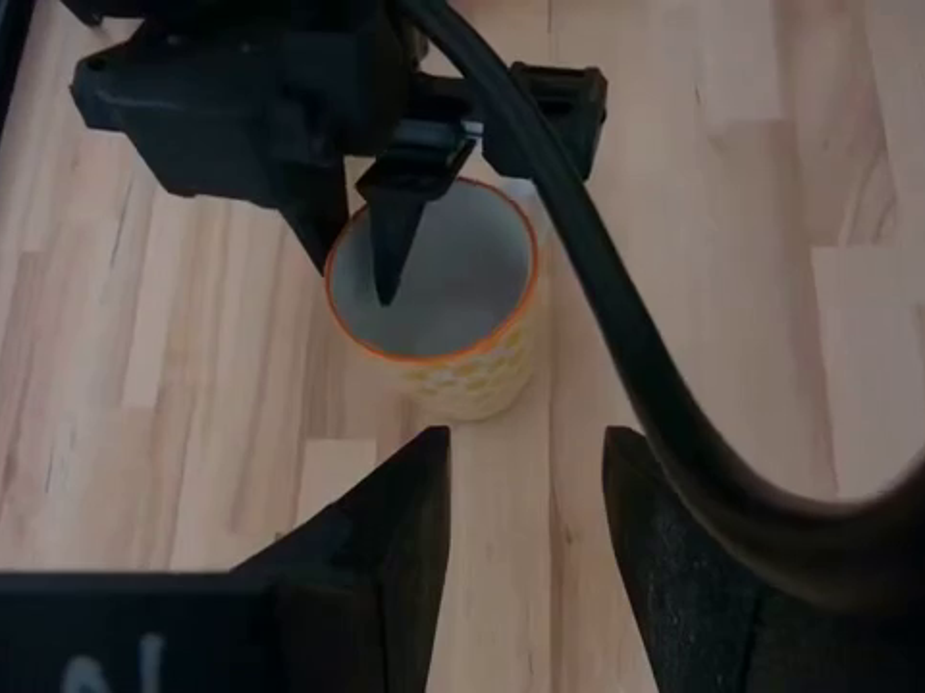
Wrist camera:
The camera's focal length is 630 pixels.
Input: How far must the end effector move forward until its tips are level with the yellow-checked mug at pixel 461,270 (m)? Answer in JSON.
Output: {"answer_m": 0.171}
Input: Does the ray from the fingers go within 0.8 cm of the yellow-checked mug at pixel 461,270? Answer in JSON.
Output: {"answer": false}
